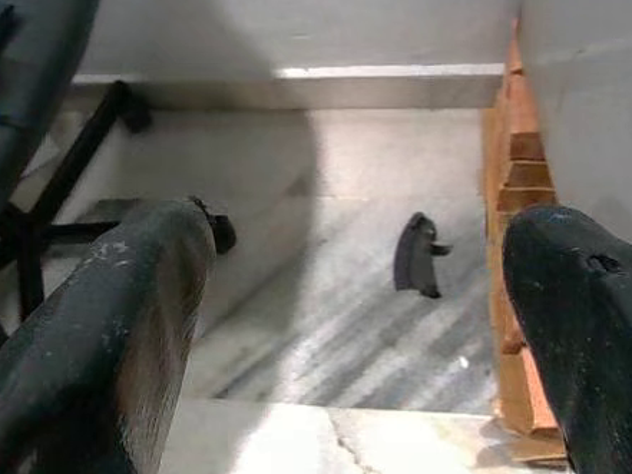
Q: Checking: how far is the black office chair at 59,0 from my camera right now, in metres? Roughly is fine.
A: Estimated at 0.53 m.
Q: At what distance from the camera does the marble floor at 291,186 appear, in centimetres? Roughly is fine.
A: Somewhere near 94 cm.
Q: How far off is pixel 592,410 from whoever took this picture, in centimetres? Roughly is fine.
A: It's about 7 cm away.
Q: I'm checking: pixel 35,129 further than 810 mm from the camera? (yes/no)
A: No
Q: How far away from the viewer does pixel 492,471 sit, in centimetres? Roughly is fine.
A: Approximately 72 cm.
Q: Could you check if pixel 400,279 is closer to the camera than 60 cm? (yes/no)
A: No
